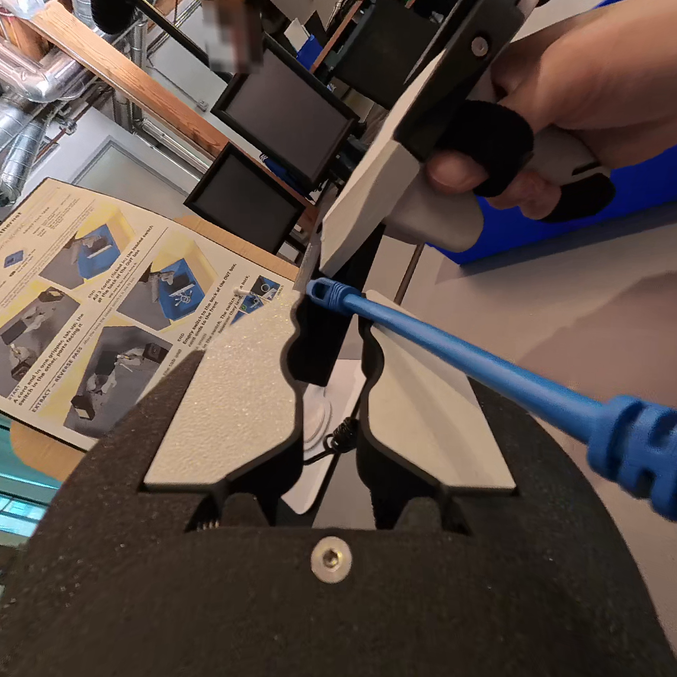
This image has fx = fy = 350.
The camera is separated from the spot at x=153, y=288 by 433 millimetres.
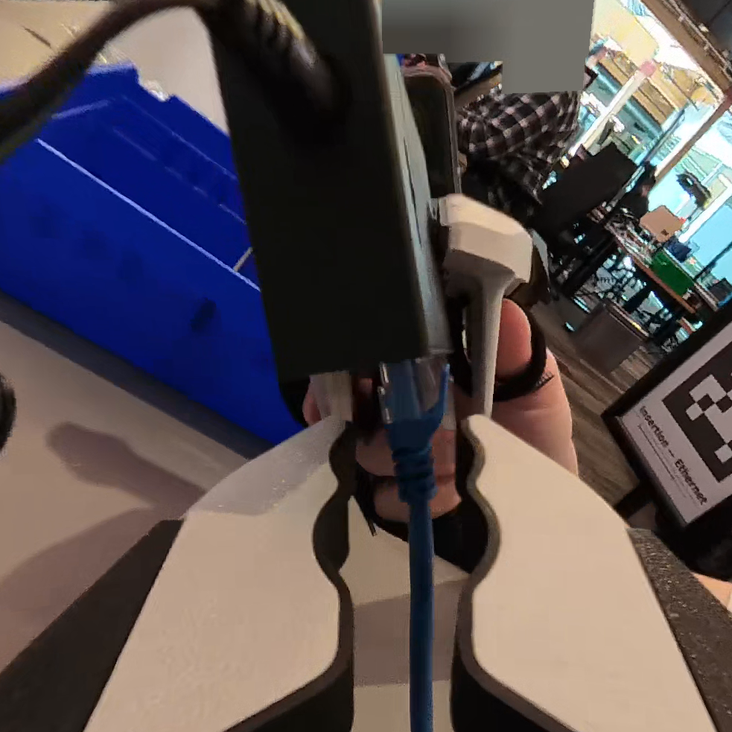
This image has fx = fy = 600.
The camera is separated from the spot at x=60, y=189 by 350 millimetres.
